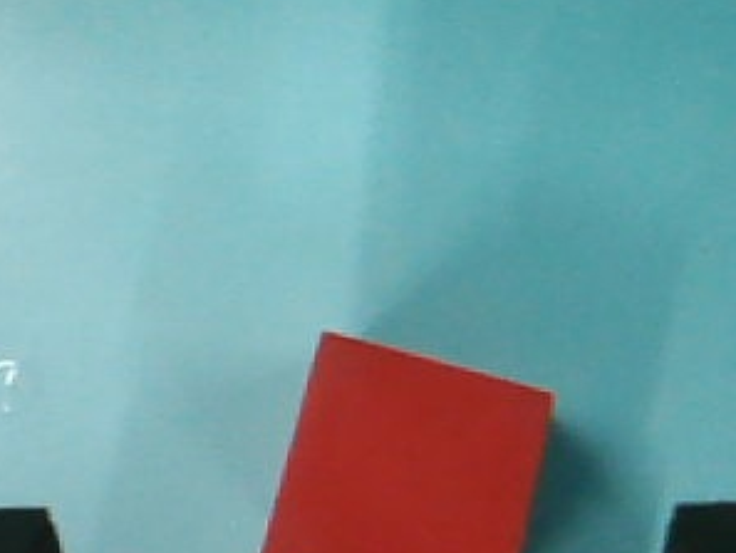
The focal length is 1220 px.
1. Find the red cube and give the pixel.
<410, 479>
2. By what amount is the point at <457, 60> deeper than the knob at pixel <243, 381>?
Knob not found
